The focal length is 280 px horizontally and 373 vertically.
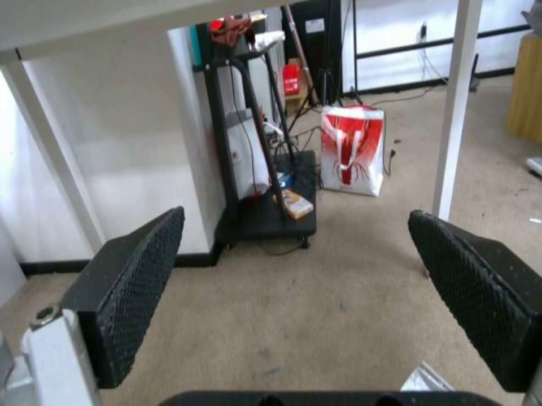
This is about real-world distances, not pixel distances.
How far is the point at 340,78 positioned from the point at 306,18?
0.534 meters

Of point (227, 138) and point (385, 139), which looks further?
point (385, 139)

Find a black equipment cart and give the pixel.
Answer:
(259,170)

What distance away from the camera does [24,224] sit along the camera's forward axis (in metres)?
1.138

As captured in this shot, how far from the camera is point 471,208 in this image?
3.648ft

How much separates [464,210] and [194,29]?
117.1 cm

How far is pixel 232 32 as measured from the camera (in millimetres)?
913

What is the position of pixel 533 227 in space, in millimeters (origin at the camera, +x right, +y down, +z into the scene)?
(948, 56, 977)

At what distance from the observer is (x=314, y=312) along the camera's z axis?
0.847 metres

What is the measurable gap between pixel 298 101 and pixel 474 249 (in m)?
2.491

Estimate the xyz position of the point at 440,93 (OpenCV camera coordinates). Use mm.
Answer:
(1484, -743, 2366)

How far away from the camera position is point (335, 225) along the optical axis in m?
1.165

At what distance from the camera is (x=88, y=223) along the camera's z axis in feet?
3.298

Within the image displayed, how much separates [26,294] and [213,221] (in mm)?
829

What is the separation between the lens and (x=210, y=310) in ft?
2.998

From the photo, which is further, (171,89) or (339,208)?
(339,208)

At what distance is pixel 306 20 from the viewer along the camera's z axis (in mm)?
2488
